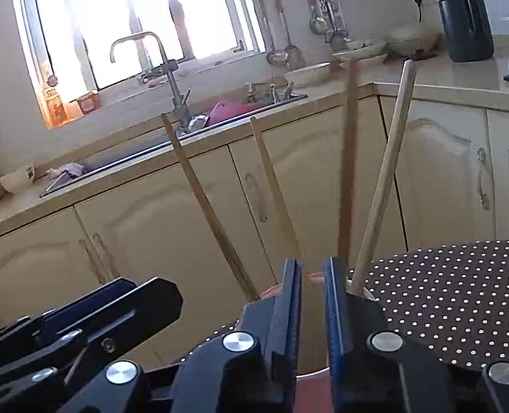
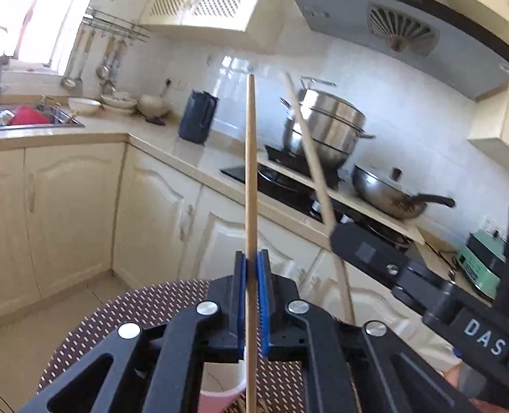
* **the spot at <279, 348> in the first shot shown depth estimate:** 7.9 centimetres
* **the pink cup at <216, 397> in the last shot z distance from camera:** 16.5 centimetres
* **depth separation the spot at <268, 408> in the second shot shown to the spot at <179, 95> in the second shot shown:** 115.5 centimetres
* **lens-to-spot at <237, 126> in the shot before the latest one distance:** 89.4 centimetres
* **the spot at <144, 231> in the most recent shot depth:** 92.1 centimetres
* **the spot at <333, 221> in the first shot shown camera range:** 103.0 centimetres
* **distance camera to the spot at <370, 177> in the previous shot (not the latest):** 101.6 centimetres
